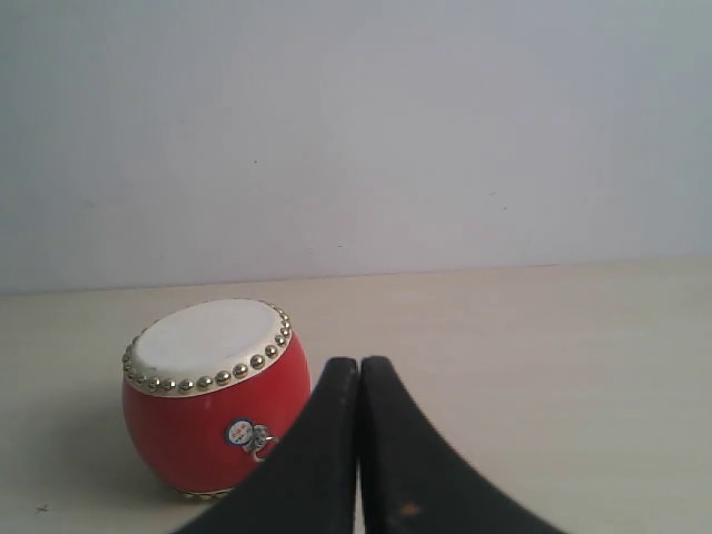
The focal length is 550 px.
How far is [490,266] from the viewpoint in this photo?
702mm

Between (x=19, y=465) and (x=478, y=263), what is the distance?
52.3 centimetres

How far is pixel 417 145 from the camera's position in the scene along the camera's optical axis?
64.7 centimetres

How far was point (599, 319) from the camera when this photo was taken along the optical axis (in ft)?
1.844

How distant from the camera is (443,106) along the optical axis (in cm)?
62.6

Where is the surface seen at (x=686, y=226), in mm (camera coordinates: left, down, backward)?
(-393, -22, -654)

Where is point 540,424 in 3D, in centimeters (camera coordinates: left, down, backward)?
(-14.4, 13.9, -42.7)

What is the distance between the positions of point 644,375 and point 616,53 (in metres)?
0.334

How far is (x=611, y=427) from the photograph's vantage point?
1.369 feet

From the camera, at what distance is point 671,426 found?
0.412 meters

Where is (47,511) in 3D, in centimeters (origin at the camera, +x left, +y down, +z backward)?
(22.1, 19.1, -39.7)

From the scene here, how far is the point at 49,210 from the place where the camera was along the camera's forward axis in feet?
2.423

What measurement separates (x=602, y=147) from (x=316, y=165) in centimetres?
33.1

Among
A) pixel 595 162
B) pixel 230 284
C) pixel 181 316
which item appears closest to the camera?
pixel 181 316

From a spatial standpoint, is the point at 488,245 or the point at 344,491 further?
the point at 488,245

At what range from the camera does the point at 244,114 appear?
2.149ft

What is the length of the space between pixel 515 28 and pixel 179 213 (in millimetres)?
461

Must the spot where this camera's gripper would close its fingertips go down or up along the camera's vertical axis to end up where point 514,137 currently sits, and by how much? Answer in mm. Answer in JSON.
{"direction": "up", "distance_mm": 157}

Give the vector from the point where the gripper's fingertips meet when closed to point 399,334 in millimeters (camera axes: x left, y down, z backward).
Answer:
(-46, 60, -454)

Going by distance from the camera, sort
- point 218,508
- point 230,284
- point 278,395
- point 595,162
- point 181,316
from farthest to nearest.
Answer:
point 230,284
point 595,162
point 181,316
point 278,395
point 218,508

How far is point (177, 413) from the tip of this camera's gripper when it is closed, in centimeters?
27.3

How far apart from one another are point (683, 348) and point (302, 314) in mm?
384

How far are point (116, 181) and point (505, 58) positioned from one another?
0.499 metres

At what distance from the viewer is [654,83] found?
23.34 inches

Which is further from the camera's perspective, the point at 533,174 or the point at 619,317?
the point at 533,174

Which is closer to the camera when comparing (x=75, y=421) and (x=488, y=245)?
(x=75, y=421)

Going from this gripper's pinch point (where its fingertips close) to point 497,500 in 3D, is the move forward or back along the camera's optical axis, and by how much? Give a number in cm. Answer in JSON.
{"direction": "back", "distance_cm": 5.3}
